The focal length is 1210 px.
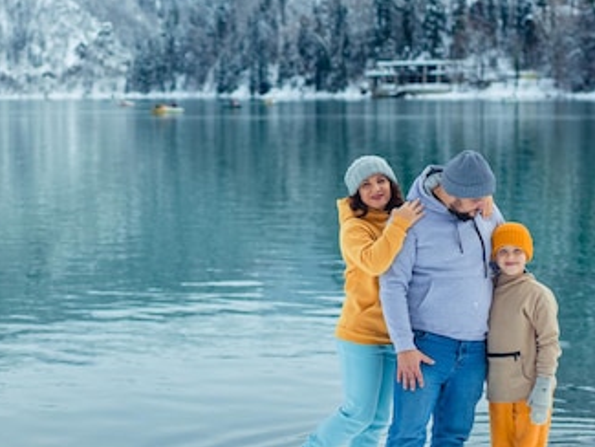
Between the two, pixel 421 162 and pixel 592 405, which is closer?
pixel 592 405

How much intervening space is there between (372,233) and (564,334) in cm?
1387

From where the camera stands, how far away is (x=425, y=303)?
9.00m

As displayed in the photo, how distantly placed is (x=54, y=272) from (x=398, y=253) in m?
21.8

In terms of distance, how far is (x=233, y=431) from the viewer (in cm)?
1543

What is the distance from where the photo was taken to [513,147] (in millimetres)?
71580

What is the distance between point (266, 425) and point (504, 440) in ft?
22.7

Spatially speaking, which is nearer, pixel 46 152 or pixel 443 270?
pixel 443 270

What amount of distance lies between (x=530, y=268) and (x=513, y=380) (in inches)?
833

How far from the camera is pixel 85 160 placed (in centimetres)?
6993

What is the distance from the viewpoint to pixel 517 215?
39.9m

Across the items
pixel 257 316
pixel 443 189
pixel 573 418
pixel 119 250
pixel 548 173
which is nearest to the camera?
pixel 443 189

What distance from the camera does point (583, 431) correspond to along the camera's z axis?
605 inches

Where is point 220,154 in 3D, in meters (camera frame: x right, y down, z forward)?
(-4.51, -4.03, 70.99)

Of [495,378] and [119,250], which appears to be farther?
[119,250]

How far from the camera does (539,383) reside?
29.0 feet

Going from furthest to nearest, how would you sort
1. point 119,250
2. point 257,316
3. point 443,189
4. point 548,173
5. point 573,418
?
point 548,173, point 119,250, point 257,316, point 573,418, point 443,189

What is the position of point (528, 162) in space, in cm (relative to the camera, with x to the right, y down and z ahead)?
(1135, -304, 6082)

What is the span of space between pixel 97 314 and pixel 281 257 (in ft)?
27.7

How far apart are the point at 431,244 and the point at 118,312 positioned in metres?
16.2

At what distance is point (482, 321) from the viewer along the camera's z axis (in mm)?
9043

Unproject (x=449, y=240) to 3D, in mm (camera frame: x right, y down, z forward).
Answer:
(1098, 125, 8901)

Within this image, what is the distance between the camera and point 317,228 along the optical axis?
38.1 meters
